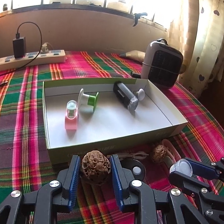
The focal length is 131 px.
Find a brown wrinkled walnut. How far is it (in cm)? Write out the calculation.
Position in the image: (95, 168)
Edge pixels: (81, 160), (109, 175)
Apparent size = √((109 - 81)² + (175 - 160)²) = 32 px
True size ≈ 2.6 cm
Depth = focal length · true size / apparent size = 131 · 2.6 / 32 = 10.6 cm
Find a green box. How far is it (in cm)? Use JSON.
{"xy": [111, 148], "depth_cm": 16.3}
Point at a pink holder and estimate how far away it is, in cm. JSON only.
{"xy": [71, 117], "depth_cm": 18.7}
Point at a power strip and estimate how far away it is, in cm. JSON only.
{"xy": [28, 59], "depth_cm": 32.6}
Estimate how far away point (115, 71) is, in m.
0.376
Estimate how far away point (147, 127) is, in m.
0.223
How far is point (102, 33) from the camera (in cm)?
49.8
